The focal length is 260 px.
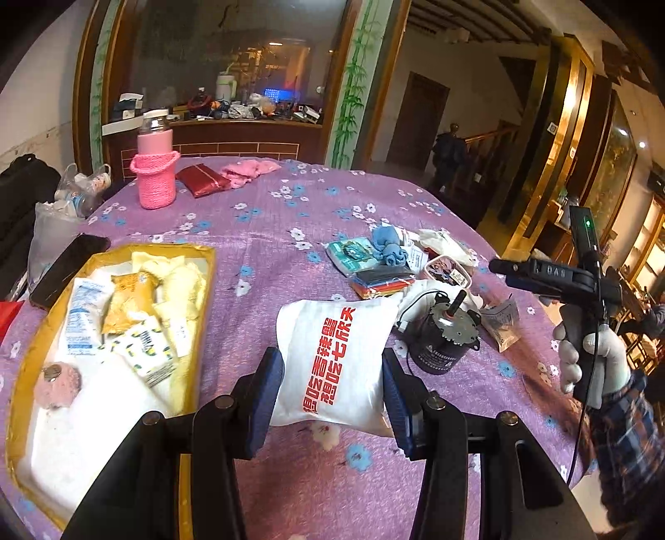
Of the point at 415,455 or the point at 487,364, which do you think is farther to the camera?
the point at 487,364

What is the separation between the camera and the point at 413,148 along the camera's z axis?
4.141 meters

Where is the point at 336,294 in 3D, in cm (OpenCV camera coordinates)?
(0.9, 0.9, 30.5)

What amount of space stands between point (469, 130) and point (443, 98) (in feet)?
2.600

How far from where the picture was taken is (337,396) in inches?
4.27

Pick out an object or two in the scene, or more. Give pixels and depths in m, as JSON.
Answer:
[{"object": "motor", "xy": [441, 337], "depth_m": 0.216}, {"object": "yellow tray", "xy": [204, 291], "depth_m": 0.214}]

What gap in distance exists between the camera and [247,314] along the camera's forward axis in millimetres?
246

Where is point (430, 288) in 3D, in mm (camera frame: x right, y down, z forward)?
(117, 2, 278)

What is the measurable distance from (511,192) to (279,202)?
2.161 metres

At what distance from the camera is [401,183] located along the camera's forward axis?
0.767 metres

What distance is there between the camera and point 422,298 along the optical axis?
0.855 feet

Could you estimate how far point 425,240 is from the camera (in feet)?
1.367

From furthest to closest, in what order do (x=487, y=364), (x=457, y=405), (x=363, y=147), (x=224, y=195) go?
(x=363, y=147) > (x=224, y=195) > (x=487, y=364) > (x=457, y=405)

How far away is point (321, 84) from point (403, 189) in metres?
0.877

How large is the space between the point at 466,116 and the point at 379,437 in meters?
5.469

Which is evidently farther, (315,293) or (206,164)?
(206,164)

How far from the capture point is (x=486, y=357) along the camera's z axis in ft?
0.873

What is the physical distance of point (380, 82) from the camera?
1004 millimetres
